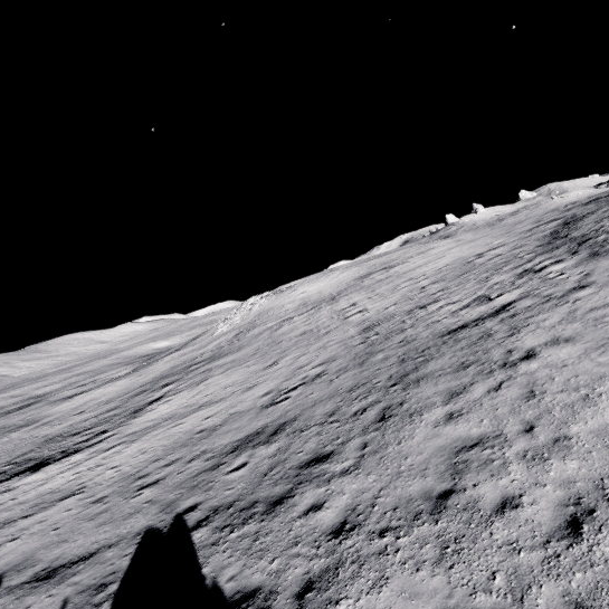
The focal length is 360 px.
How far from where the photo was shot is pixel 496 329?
44.7 ft

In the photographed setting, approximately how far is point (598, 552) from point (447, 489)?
257 cm

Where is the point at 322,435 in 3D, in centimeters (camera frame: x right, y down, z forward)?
(59, 422, 1139)

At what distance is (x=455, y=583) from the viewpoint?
5.37 m

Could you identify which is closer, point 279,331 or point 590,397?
point 590,397

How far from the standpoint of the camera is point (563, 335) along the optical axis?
11.1 m

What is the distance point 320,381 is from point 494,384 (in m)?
7.72

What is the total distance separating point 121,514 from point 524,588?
11.3 metres

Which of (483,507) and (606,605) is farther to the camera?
(483,507)

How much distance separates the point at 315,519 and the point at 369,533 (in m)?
1.43

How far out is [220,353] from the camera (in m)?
32.3

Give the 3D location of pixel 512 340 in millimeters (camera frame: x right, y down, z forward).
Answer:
(7236, 1266, 12267)

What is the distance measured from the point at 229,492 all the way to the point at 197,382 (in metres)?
16.1

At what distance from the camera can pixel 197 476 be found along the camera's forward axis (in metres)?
12.0

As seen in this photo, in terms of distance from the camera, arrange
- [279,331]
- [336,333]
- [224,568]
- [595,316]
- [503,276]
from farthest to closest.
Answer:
[279,331]
[336,333]
[503,276]
[595,316]
[224,568]

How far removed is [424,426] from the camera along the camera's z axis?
967 centimetres

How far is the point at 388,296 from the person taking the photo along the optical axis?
86.1 feet

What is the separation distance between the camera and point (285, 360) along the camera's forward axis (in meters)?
21.7

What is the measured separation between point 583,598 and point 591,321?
9.25 m

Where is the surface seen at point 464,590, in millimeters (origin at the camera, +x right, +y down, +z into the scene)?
(2400, 4294, 5230)

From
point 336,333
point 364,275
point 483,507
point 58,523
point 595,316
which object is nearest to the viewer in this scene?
point 483,507

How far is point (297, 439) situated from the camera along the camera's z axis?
38.5ft

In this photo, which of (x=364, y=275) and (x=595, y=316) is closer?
(x=595, y=316)
